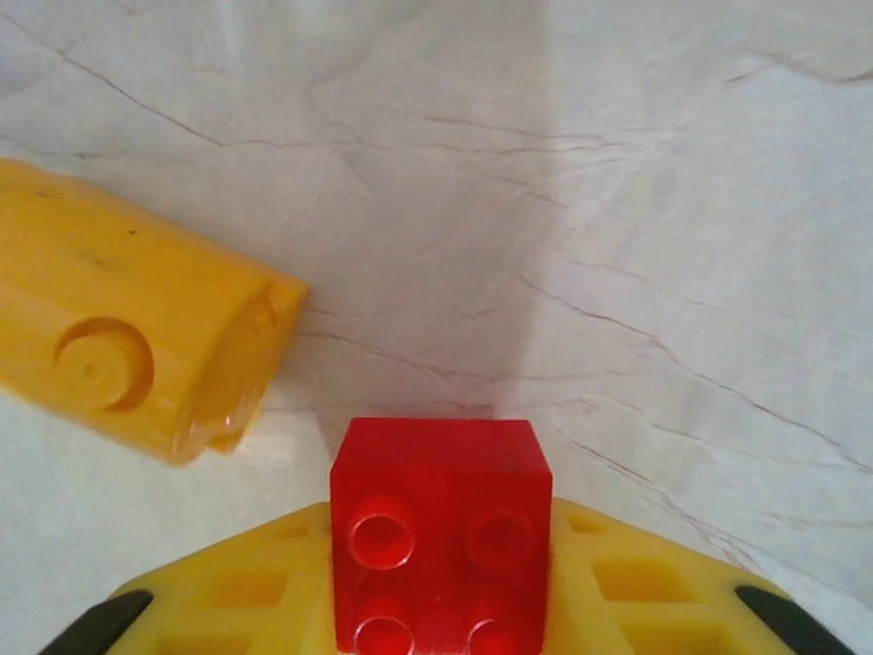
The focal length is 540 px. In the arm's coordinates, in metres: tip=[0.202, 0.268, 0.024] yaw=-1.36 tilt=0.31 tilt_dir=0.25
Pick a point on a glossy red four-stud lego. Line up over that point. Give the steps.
Glossy red four-stud lego: at (441, 526)
Going straight down, the gripper lands at: (438, 531)
Error right in the image ≈ 0.000 m
Error up in the image ≈ 0.010 m
Image right, in the arm's axes = (cos(yaw), sin(yaw)) = (cos(-1.36), sin(-1.36)) = (0.209, -0.978)
Image up, in the arm's axes = (-sin(yaw), cos(yaw)) = (0.978, 0.209)
Move = error right * image right + error up * image up = 0.000 * (0.209, -0.978) + 0.010 * (0.978, 0.209) = (0.010, 0.002) m
Goal = tip + move = (0.202, 0.268) + (0.010, 0.002) = (0.212, 0.270) m
Length of the move = sqrt(0.010^2 + 0.002^2) = 0.010 m
Lined up before moving (within 0.02 m)? 0.010 < 0.02, so yes
